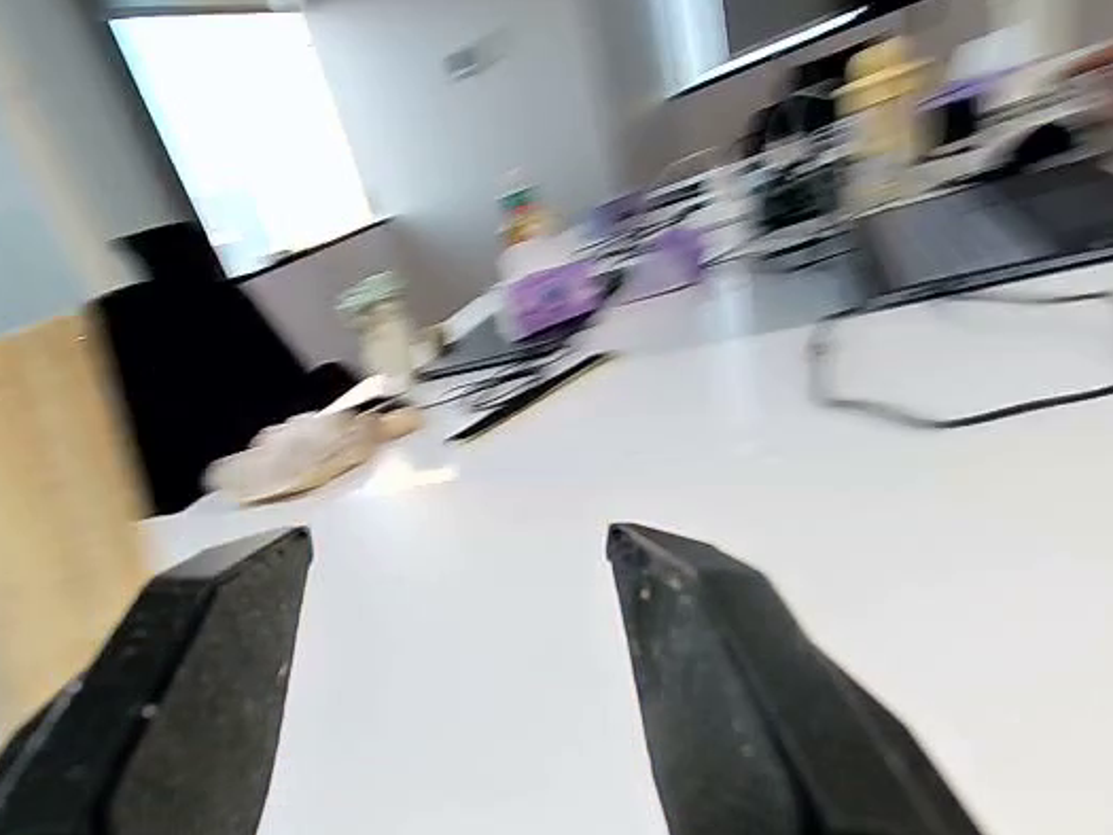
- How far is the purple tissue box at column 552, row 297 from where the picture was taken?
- About 837 mm.
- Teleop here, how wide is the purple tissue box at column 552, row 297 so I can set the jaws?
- About 71 mm.
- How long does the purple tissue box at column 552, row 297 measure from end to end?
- About 123 mm.
